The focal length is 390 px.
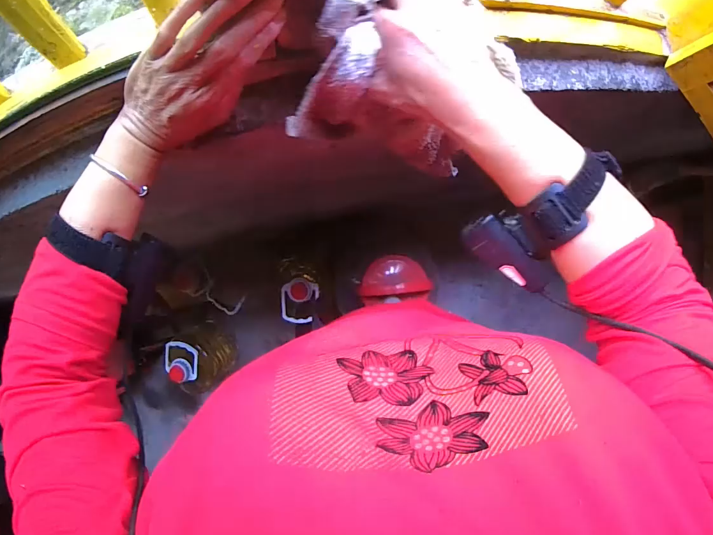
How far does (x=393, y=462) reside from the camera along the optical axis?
0.519 feet

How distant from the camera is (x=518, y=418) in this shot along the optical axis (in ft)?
0.51

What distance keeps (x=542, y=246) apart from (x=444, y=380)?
115 millimetres

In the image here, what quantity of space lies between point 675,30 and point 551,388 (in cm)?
47.3

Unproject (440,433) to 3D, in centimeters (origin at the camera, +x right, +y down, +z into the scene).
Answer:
(3.7, 7.8, 16.9)

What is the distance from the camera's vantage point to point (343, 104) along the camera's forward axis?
0.26 meters

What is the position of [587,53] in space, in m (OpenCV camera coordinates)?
(0.236, -0.231, 0.320)

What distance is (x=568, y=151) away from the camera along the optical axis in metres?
0.21

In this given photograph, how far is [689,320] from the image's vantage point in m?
0.17

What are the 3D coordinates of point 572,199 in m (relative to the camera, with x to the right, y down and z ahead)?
(0.131, -0.042, 0.211)

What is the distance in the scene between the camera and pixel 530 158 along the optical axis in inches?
8.50

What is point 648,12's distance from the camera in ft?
0.97

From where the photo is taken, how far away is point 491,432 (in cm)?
15.7

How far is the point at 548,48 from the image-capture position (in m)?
0.31
